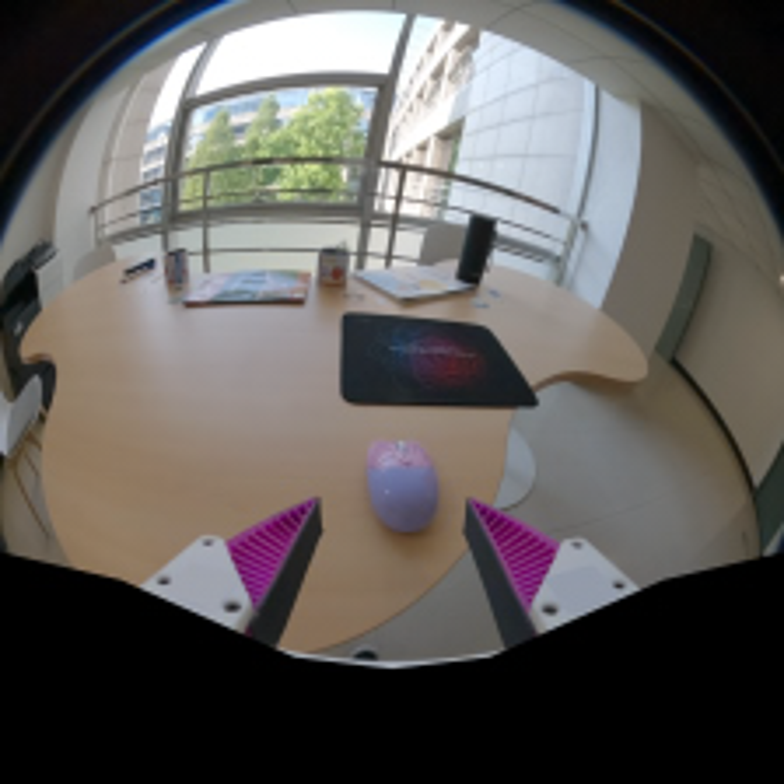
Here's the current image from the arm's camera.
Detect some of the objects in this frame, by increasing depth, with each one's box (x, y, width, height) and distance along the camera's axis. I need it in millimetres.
purple computer mouse: [368, 441, 70, 91]; 264 mm
black mouse pad: [340, 312, 199, 94]; 459 mm
drink can: [164, 248, 25, 39]; 581 mm
drink can: [318, 248, 32, 39]; 612 mm
magazine: [182, 270, 130, 38]; 621 mm
magazine: [354, 266, 118, 35]; 728 mm
black speaker: [455, 214, 42, 70]; 760 mm
white chair: [416, 224, 50, 42]; 1448 mm

